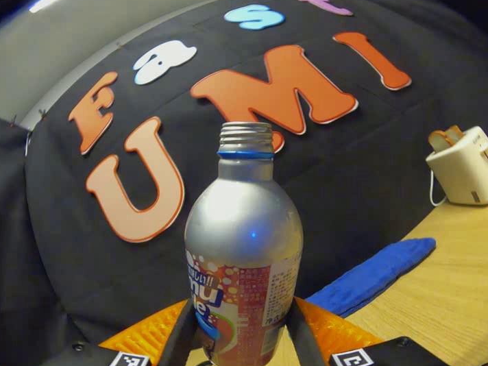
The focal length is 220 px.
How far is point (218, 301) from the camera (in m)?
0.093
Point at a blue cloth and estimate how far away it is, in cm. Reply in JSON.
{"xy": [369, 279], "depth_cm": 26.1}
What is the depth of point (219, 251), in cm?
8.5
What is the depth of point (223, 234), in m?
0.085
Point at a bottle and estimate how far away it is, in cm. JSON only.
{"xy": [244, 232], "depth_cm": 8.5}
